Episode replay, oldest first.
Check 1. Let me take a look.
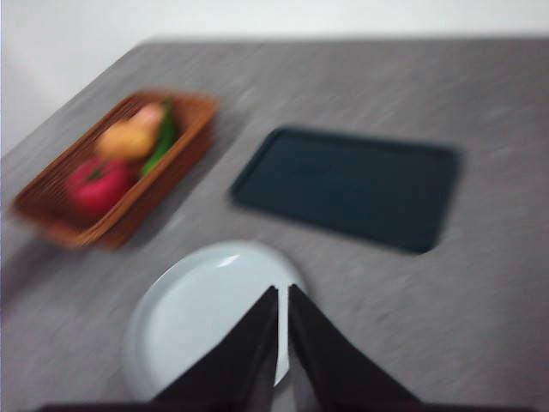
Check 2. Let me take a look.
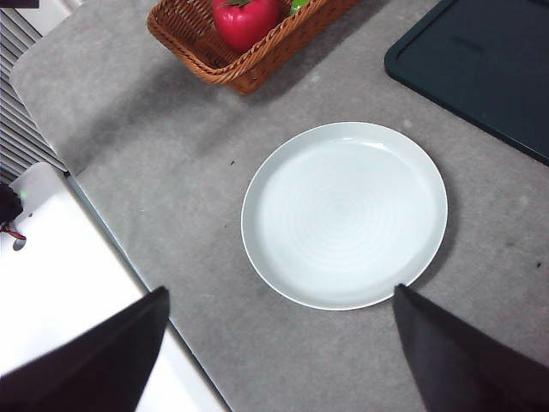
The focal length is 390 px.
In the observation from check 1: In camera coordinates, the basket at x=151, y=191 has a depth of 51 centimeters.
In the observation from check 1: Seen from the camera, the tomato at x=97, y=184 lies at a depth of 51 centimeters.
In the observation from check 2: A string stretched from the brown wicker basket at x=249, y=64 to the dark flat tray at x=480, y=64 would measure 23 centimeters.
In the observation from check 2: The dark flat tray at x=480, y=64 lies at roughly 38 centimeters from the camera.
